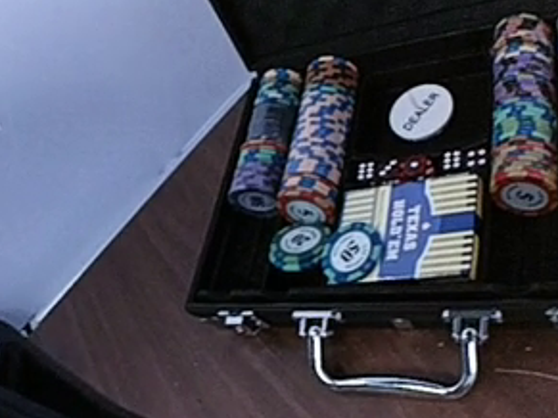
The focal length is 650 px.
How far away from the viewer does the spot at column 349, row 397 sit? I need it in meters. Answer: 0.368 meters
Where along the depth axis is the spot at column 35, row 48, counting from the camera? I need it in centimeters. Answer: 52.8 centimeters
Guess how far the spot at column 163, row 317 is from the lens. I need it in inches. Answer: 19.1 inches
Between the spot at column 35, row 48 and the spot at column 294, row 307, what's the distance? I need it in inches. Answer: 13.0 inches
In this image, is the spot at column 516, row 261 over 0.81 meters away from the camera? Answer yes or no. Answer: No
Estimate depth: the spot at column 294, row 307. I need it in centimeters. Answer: 38.1 centimeters
